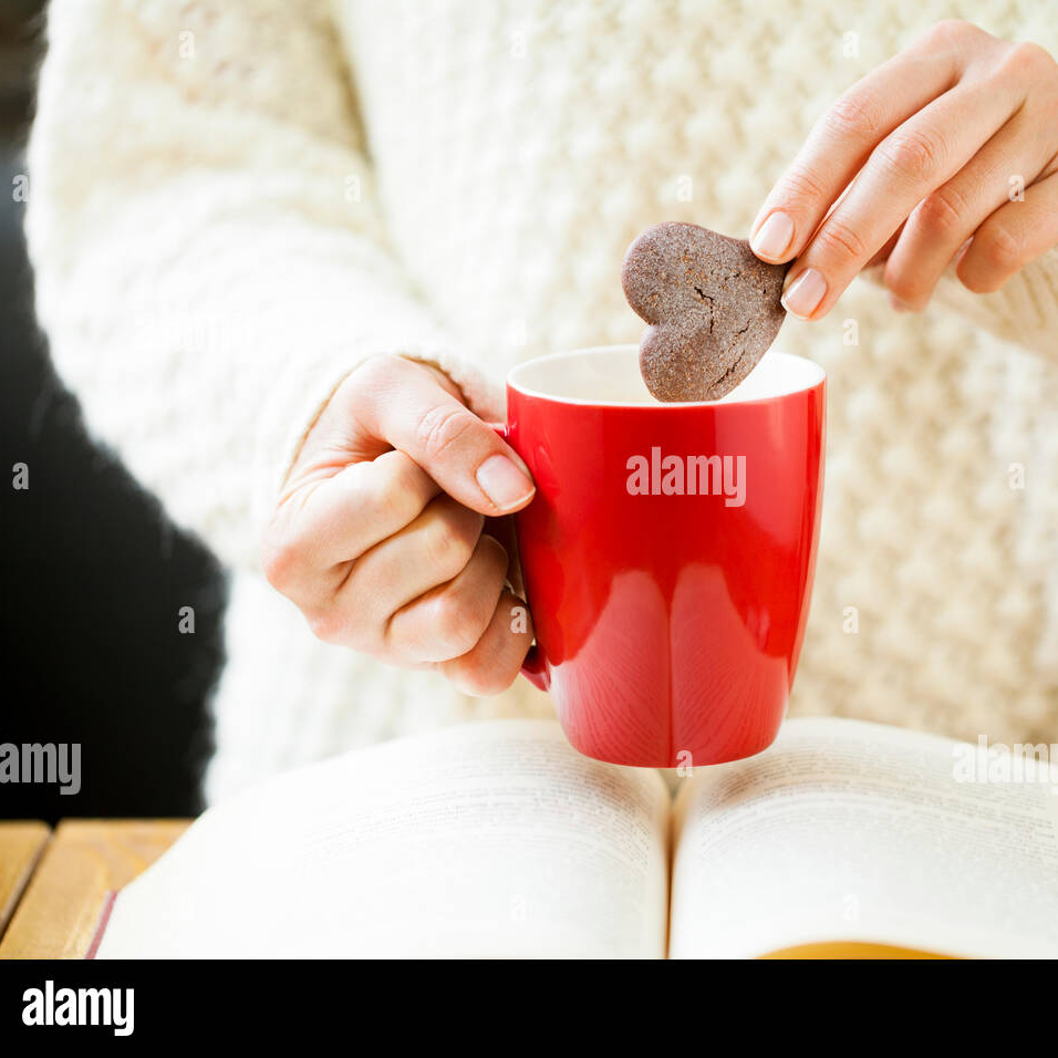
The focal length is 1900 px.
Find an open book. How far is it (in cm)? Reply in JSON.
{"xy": [676, 857], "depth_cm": 52.7}
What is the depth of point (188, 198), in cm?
68.0
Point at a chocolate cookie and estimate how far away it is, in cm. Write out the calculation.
Position in the image: (701, 310)
Edges: (684, 225), (718, 398)
Size in the image = sqrt((718 - 684)^2 + (398 - 225)^2) = 176 px
Real size: about 4.6 cm
Distance from the camera = focal length * real size / size in the image = 1900 * 4.6 / 176 = 49.7 cm
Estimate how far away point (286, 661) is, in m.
0.69
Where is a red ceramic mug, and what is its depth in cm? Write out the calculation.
Position in the image: (667, 553)
Edges: (633, 345), (676, 766)
Size in the image = sqrt((676 - 633)^2 + (766 - 345)^2) = 423 px
Real size: about 11.2 cm
Distance from the camera = focal length * real size / size in the image = 1900 * 11.2 / 423 = 50.3 cm
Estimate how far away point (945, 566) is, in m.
0.66
